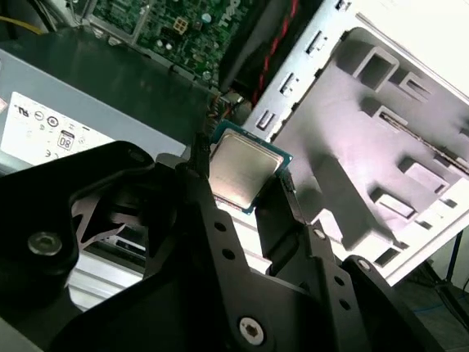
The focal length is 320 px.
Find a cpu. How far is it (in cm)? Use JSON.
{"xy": [239, 168], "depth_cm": 14.8}
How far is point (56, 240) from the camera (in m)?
0.068
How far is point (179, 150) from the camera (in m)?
0.202
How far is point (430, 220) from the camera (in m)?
0.421
